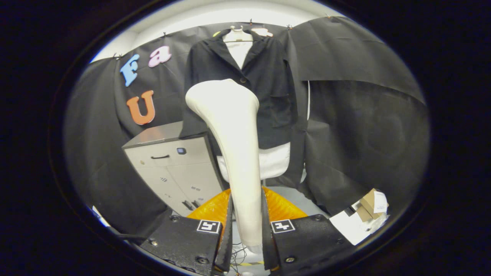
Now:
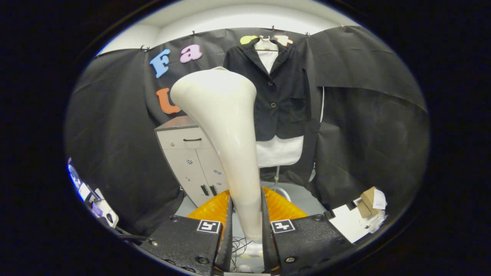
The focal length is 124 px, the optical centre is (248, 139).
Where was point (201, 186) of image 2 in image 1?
[183, 202]
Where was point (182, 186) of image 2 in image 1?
[165, 202]
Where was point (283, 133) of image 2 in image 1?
[264, 142]
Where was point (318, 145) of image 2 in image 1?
[307, 145]
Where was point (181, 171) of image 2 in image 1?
[159, 188]
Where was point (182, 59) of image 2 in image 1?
[150, 64]
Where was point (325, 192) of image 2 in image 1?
[319, 194]
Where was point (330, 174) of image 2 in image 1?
[322, 175]
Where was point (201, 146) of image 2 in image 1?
[171, 163]
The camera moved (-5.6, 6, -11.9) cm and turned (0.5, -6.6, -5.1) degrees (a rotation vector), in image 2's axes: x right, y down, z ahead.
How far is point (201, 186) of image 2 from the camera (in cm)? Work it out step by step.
Same point in image 1: (183, 202)
Lens distortion: too large to triangulate
Depth ≈ 79.6 cm
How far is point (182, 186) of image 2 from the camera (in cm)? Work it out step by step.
Same point in image 1: (165, 202)
Lens distortion: too large to triangulate
Depth ≈ 79.3 cm
